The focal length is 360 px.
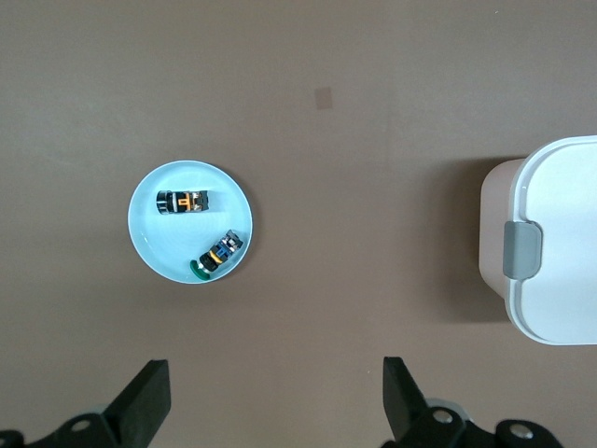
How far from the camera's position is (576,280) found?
1.304ft

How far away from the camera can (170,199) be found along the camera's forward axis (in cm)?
51.1

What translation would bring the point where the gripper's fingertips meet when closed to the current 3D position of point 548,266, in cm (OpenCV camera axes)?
(28.3, -2.0, 23.1)

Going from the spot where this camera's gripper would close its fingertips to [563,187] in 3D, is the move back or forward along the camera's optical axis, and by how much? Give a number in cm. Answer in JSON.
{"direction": "forward", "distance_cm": 21.8}

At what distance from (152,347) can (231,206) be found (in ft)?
0.881

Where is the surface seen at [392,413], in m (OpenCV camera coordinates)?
(0.034, 0.069, 0.134)

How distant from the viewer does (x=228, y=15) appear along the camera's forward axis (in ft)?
1.651

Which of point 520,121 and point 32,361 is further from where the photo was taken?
point 32,361

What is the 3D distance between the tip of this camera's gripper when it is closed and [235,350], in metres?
0.452

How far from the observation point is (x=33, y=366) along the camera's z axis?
593mm

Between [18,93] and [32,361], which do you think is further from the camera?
[32,361]

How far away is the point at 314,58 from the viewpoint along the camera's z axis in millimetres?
511

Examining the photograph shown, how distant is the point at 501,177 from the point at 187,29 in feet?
1.543

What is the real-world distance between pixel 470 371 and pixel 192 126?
22.89 inches

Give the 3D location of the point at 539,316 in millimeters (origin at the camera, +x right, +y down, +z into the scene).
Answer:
(270, 100, 405)

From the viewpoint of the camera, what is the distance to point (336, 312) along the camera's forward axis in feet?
1.875

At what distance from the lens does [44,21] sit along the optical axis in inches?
20.03

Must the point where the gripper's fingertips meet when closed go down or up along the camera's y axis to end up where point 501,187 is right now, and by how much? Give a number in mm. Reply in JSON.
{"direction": "up", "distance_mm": 112}

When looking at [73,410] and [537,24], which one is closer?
[537,24]

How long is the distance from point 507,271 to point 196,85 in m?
0.475

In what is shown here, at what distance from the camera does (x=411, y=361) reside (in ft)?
1.913

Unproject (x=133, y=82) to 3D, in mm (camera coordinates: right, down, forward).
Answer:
(-243, -211, 520)

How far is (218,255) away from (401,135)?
1.042 ft

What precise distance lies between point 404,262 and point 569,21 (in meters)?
0.406

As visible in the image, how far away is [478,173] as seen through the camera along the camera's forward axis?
53.3cm
